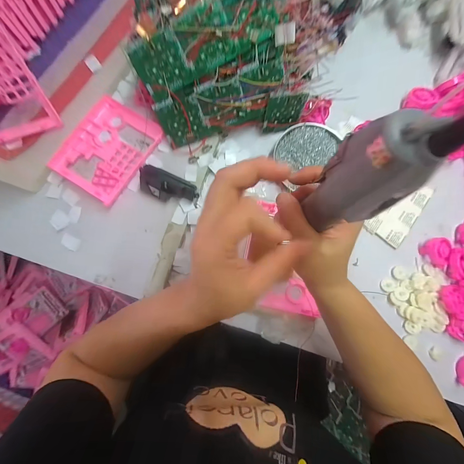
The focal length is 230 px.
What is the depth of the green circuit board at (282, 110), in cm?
40.4
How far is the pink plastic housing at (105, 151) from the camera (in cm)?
40.1
